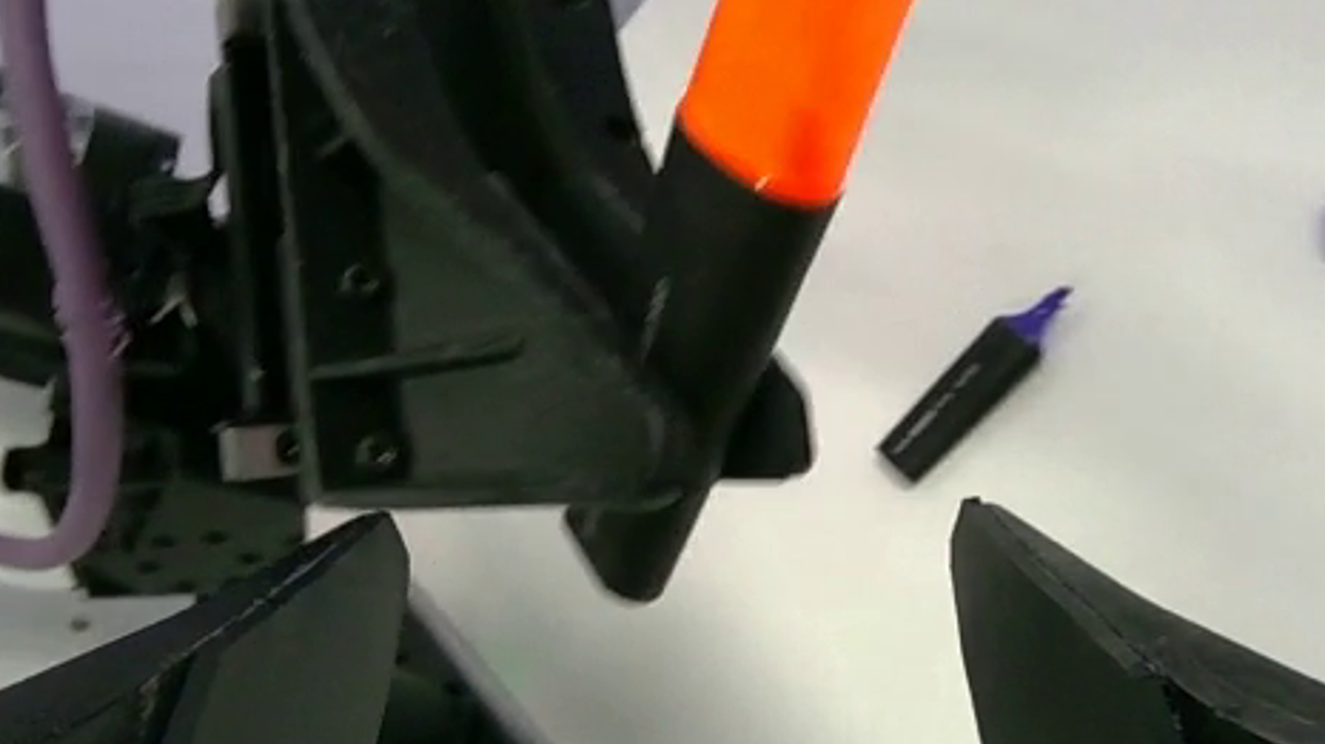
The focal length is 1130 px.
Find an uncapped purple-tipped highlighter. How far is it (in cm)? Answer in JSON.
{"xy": [973, 391], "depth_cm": 44.4}
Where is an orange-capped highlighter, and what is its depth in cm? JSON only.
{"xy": [790, 55], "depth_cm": 12.7}
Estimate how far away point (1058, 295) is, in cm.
45.1
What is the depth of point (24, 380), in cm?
26.9
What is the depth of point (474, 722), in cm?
50.8
